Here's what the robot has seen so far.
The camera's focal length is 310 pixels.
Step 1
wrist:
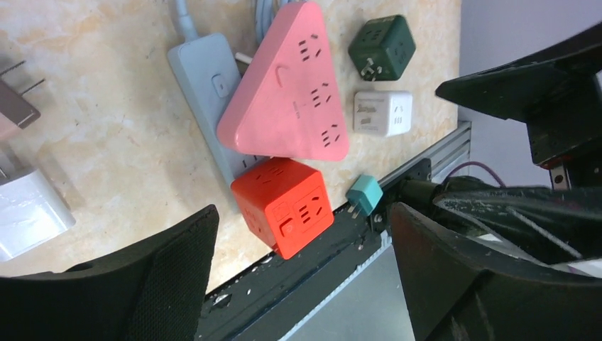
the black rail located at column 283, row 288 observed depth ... 0.38 metres
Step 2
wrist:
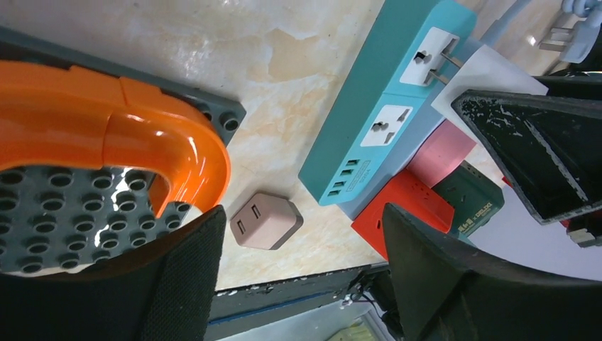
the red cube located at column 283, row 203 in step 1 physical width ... 0.08 metres
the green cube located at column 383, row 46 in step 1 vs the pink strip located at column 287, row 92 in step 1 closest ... the pink strip
